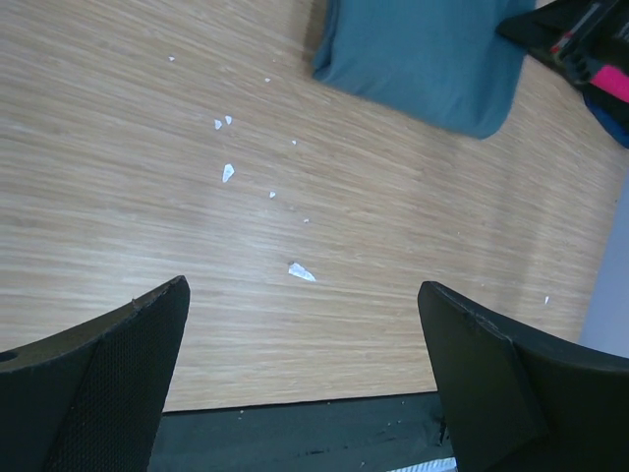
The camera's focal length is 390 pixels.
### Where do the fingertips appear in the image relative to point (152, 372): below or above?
Above.

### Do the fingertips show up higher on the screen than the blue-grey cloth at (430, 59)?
No.

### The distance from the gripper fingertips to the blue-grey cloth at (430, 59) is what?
33.5 centimeters.

